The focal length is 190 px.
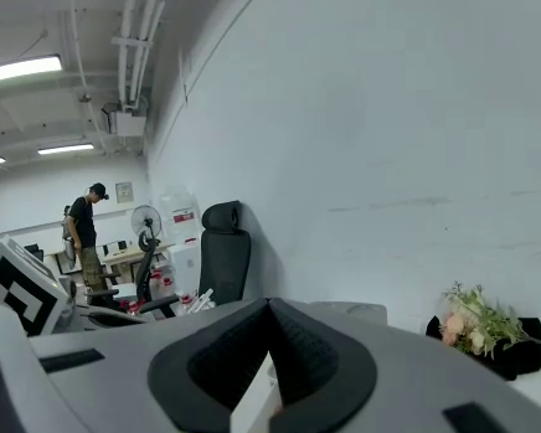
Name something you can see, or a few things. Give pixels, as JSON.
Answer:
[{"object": "flat white block", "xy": [252, 411]}, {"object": "person", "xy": [84, 233]}]

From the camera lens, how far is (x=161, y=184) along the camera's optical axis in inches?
110.35

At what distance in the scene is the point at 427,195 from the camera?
367 millimetres

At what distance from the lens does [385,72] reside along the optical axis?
36.4 centimetres

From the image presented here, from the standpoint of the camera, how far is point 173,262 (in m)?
1.454

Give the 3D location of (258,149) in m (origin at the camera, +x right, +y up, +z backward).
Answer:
(-0.053, 0.302, -0.811)

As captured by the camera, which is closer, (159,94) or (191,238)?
(191,238)

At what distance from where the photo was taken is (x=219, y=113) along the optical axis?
1.031 m

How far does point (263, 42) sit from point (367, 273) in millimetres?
1016

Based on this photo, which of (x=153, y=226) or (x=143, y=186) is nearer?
(x=153, y=226)

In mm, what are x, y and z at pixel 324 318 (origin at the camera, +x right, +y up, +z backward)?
(25, -47, -79)

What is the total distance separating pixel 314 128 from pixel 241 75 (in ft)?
1.881

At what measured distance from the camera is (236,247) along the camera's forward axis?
0.906 metres

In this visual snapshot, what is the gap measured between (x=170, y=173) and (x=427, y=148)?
251.6 cm

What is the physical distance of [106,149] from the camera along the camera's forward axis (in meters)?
3.641

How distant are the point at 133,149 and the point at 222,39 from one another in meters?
4.673

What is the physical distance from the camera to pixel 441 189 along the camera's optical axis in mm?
340

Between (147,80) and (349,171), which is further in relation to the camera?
(147,80)
